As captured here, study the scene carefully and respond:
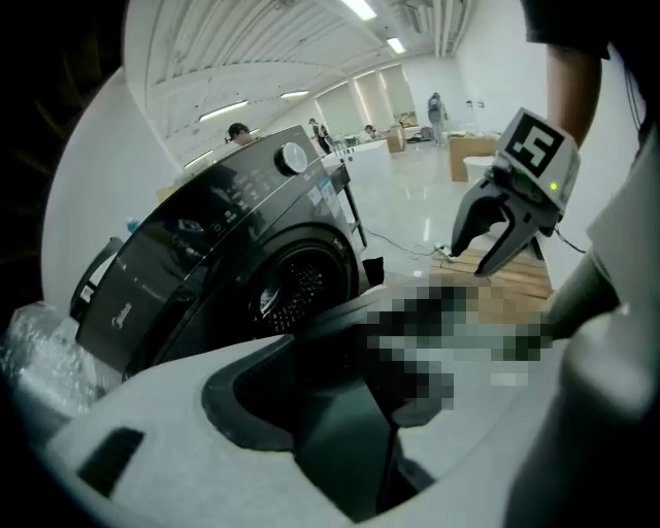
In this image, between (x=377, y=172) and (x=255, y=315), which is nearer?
(x=255, y=315)

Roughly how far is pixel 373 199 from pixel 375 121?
3521 millimetres

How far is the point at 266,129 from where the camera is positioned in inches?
165.44

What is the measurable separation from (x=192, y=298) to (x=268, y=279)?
0.463 feet

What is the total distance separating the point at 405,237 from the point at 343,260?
1.217m

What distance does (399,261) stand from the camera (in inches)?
51.58

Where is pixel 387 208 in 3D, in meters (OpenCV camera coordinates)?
(0.746, -0.658, 1.911)

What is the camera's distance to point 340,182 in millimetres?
1024

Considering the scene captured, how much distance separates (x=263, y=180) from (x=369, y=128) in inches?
199.25

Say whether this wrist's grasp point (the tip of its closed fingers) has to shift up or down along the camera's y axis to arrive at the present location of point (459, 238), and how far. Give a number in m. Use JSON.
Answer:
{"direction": "up", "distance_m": 0.081}

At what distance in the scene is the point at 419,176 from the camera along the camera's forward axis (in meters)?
2.216

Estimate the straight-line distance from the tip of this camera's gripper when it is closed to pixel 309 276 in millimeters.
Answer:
407

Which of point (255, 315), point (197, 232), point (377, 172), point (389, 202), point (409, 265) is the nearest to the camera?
point (197, 232)

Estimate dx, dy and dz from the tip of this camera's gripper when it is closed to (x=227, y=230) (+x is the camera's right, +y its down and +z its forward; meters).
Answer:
(-0.160, -0.096, 0.096)

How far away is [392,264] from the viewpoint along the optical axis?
51.86 inches

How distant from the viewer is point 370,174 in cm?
267.3

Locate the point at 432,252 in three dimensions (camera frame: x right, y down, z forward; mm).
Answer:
(909, -63, 1236)

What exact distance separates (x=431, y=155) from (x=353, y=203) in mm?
3101

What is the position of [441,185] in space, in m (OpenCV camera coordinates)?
(1.624, -1.079, 1.854)

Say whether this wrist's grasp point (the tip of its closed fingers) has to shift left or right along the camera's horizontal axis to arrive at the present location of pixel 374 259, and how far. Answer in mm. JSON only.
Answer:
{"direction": "right", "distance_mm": 294}

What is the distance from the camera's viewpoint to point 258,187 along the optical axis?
0.763 feet

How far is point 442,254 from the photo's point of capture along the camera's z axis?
1.054 m

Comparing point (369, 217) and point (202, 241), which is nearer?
point (202, 241)

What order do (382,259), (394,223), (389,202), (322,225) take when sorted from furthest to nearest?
(389,202) > (394,223) > (382,259) > (322,225)

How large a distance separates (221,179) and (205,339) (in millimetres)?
248

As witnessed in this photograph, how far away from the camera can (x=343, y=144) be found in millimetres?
3716
